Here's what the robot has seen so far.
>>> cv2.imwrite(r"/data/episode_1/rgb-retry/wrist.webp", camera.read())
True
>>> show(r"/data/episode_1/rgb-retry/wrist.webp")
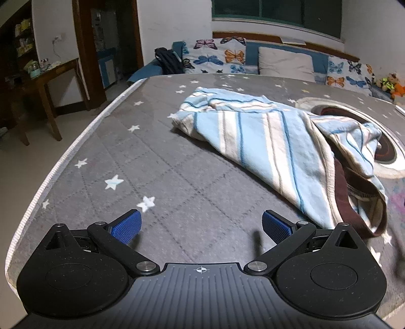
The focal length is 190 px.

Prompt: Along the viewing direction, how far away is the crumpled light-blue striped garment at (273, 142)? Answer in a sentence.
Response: Its depth is about 0.24 meters.

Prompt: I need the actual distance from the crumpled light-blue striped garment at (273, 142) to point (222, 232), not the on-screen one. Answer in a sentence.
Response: That's roughly 0.14 meters.

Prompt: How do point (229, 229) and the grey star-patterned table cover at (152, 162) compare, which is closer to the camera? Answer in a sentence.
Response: Point (229, 229) is nearer.

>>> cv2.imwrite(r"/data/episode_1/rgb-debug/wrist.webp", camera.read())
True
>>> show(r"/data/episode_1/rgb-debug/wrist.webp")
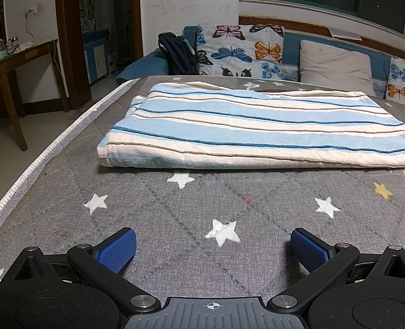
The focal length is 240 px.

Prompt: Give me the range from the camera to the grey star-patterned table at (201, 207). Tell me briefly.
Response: Around 0.18 meters.

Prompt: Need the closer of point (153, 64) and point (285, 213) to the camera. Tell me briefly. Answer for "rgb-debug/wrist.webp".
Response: Point (285, 213), by the look of it.

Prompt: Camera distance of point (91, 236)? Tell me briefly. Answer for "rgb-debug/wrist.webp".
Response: Roughly 0.16 meters.

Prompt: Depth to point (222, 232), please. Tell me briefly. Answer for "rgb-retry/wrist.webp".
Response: Depth: 0.16 meters.

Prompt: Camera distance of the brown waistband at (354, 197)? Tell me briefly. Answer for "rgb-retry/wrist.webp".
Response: 0.17 meters.

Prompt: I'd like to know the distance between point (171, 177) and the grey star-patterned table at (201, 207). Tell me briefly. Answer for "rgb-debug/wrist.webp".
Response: About 0.05 meters apart.

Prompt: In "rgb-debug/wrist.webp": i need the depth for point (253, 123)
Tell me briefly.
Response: 0.26 meters, roughly.

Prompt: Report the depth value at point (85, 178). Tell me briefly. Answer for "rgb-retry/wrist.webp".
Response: Roughly 0.22 meters.

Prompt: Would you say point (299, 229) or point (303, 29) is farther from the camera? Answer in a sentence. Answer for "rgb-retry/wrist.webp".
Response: The farther one is point (303, 29).

